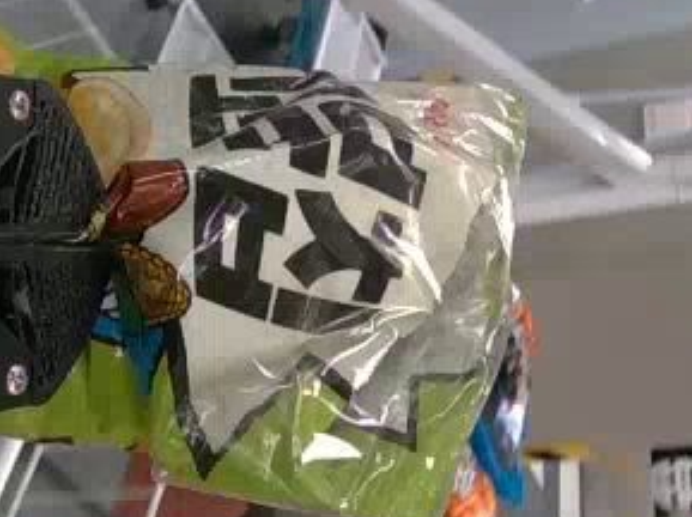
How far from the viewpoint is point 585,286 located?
1866mm

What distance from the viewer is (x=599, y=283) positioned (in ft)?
6.097

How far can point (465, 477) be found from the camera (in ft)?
4.746

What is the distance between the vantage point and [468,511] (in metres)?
1.438

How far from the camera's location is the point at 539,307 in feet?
6.361

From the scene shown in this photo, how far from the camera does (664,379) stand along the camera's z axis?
6.635 feet

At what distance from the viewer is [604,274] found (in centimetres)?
183.4

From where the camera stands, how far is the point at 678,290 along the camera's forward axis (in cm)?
182.2

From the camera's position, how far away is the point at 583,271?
1841mm
